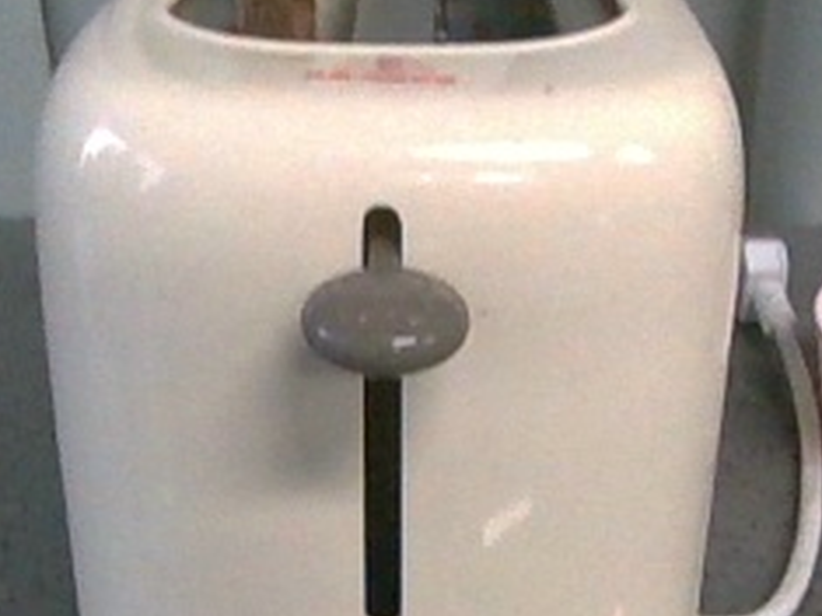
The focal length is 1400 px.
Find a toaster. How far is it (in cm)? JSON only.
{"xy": [386, 292], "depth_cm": 20.0}
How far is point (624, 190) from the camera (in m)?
0.219
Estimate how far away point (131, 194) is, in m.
0.219
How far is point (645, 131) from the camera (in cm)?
22.2
